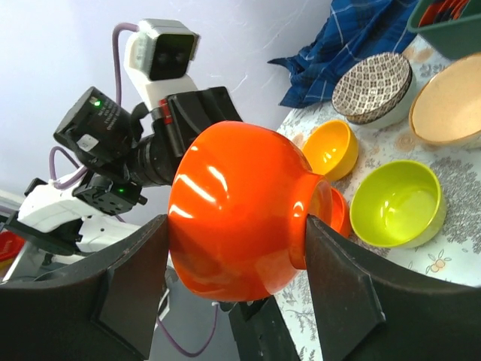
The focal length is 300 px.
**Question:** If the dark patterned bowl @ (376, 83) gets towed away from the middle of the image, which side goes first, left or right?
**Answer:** right

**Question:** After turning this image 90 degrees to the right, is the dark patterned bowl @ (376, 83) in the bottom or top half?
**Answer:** bottom

